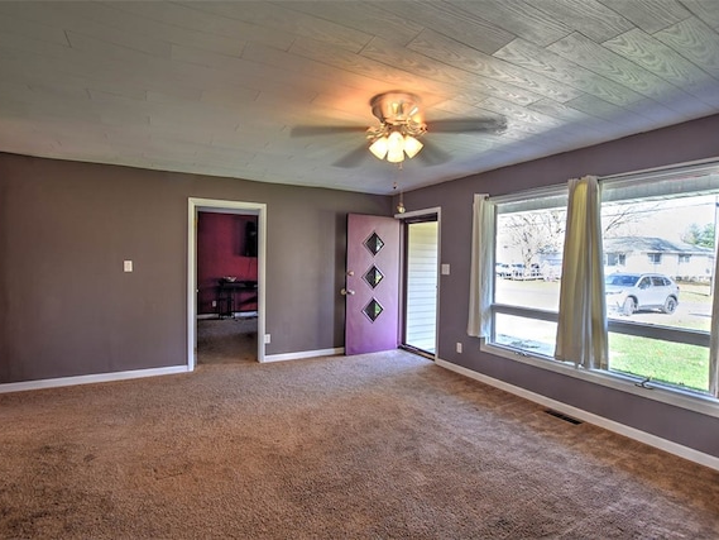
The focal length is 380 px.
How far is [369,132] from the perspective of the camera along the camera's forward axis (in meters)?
2.62

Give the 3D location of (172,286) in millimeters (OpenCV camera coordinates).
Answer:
(-2161, 190, 4296)

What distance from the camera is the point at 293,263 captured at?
5.01 metres

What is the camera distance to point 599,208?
315cm

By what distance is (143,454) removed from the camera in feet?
8.24

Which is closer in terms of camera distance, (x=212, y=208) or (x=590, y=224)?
(x=590, y=224)

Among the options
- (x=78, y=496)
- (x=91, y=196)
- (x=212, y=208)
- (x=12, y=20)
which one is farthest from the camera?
(x=212, y=208)

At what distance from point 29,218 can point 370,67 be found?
149 inches

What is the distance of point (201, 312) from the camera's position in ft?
27.1

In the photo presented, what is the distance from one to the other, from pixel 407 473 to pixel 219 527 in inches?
44.7

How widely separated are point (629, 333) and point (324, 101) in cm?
289

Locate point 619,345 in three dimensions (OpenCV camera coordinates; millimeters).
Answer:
(2087, 611, 3145)

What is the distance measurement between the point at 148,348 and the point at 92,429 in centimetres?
143

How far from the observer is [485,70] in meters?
1.97

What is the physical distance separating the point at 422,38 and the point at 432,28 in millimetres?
77

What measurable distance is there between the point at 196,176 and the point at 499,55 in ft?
11.9

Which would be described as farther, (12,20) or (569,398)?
(569,398)

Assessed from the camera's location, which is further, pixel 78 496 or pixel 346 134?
pixel 346 134

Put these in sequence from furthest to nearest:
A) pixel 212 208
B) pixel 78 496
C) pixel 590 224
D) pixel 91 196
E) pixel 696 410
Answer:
pixel 212 208
pixel 91 196
pixel 590 224
pixel 696 410
pixel 78 496

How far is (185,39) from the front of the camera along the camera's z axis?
5.45 ft

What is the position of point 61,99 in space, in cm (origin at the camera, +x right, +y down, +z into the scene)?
(-184, -105, 228)

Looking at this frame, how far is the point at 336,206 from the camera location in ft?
17.4

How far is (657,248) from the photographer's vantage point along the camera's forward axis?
2.94 m
